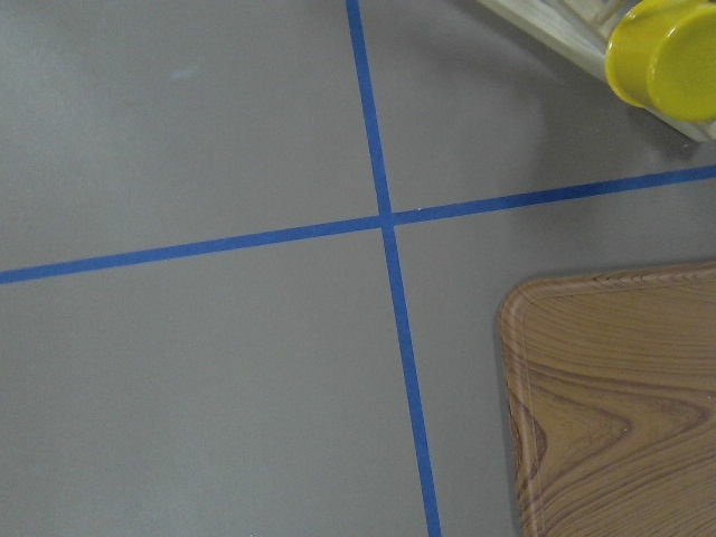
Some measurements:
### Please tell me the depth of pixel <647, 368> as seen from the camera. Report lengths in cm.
39.5 cm

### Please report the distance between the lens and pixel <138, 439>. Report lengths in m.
0.419 m

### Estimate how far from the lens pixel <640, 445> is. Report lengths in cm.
39.5 cm

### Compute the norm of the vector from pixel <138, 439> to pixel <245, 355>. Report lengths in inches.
4.4 in

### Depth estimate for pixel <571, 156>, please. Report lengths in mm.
412 mm

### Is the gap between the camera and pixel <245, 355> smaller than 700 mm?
Yep

